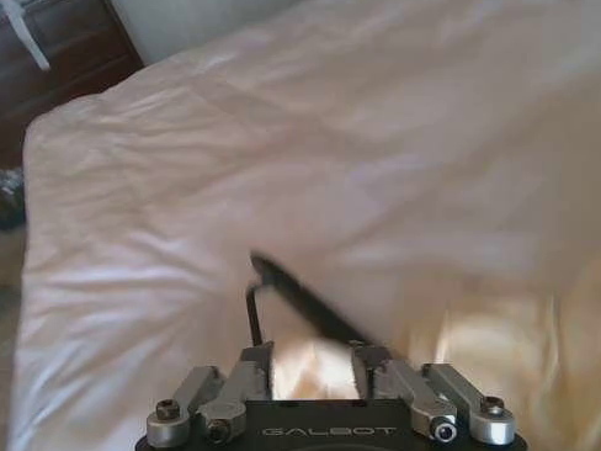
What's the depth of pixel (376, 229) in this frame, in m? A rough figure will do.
0.52 meters
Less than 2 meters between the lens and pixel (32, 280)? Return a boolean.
true
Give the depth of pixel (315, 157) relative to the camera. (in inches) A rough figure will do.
27 inches
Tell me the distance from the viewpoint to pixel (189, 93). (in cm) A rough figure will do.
115 centimeters
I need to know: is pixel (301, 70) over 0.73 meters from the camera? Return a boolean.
true
